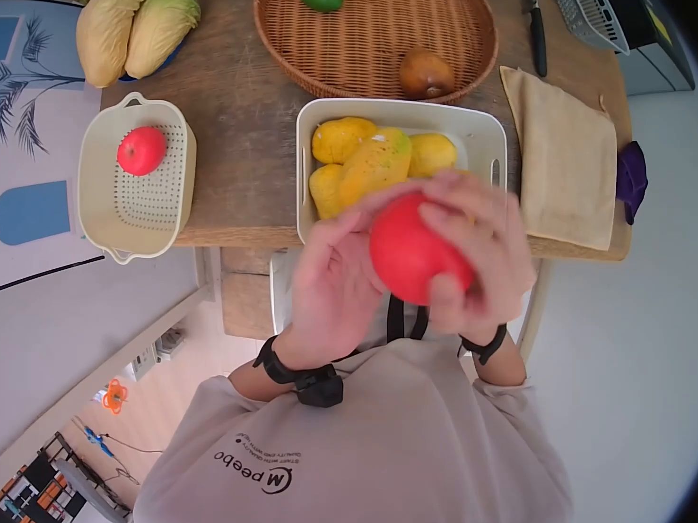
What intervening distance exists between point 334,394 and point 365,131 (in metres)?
0.288

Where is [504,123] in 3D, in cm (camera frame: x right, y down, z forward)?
(25.2, -21.3, 37.2)

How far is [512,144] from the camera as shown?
0.382m

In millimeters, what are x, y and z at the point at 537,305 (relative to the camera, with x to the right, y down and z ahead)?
(1030, 220, 1318)

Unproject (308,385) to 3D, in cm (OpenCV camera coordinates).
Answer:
(-3.8, 12.5, 27.3)

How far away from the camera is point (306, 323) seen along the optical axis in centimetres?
21.5

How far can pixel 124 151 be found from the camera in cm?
31.0

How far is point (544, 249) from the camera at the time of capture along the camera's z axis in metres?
0.430

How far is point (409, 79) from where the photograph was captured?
0.299 meters

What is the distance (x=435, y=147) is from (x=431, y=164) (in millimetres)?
23

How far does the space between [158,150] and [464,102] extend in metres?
0.460

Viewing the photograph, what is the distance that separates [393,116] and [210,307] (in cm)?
122.4

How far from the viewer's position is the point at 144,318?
73.2 cm

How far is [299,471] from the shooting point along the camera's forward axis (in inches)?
8.02

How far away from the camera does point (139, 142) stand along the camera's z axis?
1.031 ft

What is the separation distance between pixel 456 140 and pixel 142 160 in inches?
17.97

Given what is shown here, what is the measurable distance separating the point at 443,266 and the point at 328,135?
0.218 m

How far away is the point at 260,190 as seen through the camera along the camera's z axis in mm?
395
